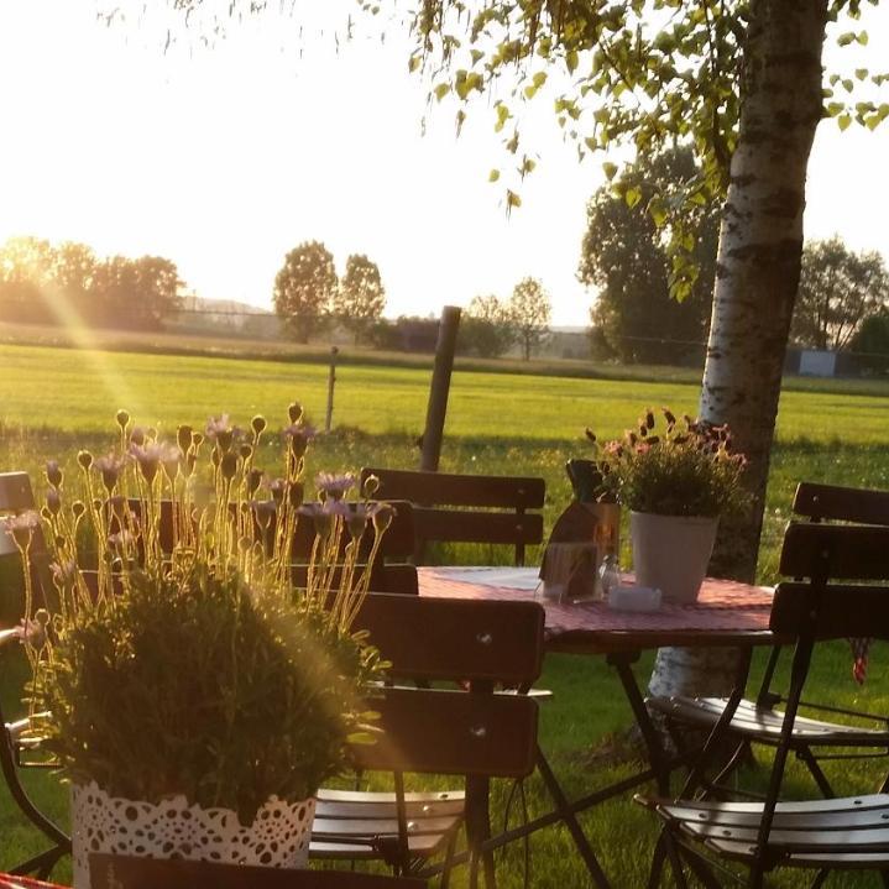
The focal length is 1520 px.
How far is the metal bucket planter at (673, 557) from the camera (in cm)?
347.5
